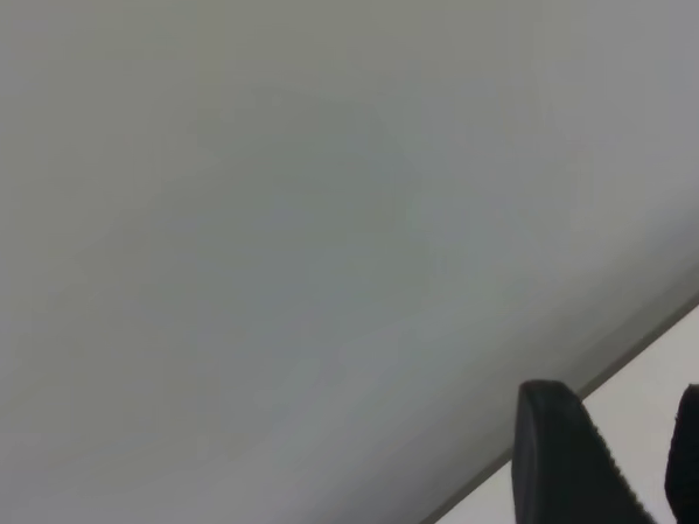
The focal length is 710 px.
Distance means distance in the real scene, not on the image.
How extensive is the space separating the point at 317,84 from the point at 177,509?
0.965ft

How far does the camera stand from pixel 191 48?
0.324m

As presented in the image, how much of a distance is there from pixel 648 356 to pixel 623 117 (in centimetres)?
23.5

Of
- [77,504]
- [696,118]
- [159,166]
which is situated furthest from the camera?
[696,118]

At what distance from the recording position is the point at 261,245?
39.7 centimetres

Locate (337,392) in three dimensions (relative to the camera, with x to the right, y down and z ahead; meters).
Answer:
(-0.008, 0.091, 0.495)

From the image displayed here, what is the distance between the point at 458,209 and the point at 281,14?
0.181m

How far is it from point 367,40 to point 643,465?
394mm

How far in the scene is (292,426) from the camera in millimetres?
490

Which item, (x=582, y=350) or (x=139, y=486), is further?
(x=582, y=350)

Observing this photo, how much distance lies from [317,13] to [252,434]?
272mm

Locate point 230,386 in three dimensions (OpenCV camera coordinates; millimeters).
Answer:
(-74, 77, 441)

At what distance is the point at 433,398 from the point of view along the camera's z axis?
55.7cm

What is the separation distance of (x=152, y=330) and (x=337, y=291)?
116 mm

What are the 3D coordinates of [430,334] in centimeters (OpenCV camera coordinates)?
(5.8, 5.2, 51.3)

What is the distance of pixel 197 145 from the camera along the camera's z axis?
0.348 metres

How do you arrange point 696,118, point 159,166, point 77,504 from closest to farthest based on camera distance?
point 159,166
point 77,504
point 696,118

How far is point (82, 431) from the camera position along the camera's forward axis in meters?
0.403

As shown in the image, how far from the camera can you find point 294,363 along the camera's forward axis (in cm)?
45.9

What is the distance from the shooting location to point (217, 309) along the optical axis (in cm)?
40.5

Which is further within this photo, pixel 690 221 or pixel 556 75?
pixel 690 221

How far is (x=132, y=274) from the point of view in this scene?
36.7 centimetres

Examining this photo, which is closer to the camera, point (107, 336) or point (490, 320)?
point (107, 336)
